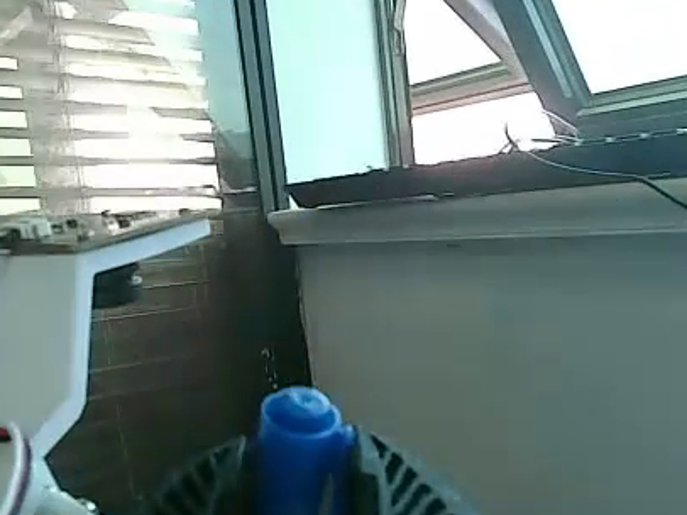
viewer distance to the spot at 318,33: 843 mm
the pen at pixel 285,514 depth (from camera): 122 mm
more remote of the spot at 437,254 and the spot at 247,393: the spot at 247,393
